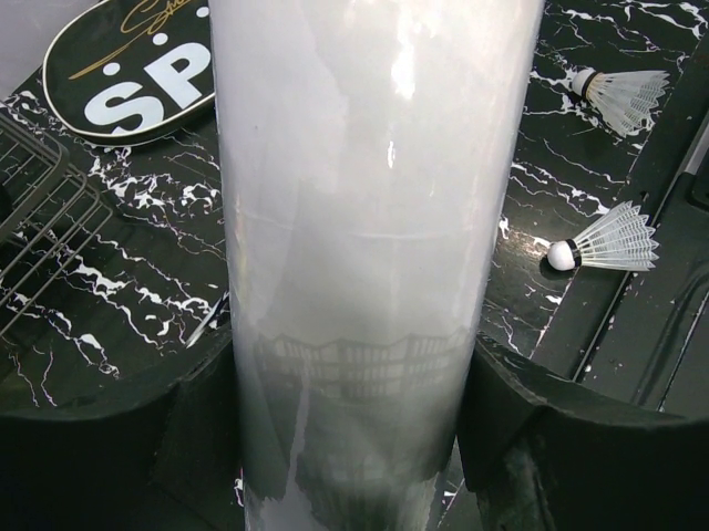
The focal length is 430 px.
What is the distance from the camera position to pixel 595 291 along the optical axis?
0.392 m

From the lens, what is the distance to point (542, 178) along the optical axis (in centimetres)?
43.3

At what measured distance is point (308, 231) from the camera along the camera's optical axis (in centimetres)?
7.7

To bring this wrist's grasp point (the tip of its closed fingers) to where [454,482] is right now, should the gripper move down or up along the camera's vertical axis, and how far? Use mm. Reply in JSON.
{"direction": "down", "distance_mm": 156}

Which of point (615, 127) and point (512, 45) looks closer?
point (512, 45)

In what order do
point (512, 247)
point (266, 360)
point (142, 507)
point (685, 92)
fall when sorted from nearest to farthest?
point (142, 507), point (266, 360), point (512, 247), point (685, 92)

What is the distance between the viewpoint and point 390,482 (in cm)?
9.9

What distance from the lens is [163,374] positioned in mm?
89

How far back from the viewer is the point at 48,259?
1.525ft

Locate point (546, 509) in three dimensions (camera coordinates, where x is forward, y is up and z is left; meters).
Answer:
(0.074, -0.042, -0.033)

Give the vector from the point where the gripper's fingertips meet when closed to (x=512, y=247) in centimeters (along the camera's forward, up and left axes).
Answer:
(26.3, 4.1, -15.1)

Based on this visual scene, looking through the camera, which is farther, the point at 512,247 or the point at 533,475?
the point at 512,247

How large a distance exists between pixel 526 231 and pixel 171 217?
0.369 m

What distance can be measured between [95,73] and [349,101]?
23.81 inches

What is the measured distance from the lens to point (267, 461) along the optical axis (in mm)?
103

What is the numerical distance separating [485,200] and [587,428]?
1.73 inches

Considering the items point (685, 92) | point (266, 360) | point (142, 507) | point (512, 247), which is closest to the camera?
point (142, 507)

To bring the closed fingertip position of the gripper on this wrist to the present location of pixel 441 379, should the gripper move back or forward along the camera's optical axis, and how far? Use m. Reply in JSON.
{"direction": "back", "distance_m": 0.054}

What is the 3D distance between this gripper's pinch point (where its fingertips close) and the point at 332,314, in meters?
0.068

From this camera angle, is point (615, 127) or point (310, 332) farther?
point (615, 127)

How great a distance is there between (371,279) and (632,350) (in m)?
0.378

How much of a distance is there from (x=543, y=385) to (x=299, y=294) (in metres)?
0.053

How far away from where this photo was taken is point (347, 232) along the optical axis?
0.076m

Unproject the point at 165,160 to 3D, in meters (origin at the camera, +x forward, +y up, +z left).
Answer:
(0.493, 0.125, 0.219)

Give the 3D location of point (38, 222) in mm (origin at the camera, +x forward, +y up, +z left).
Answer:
(482, 53, 359)

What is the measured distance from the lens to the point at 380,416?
0.299ft
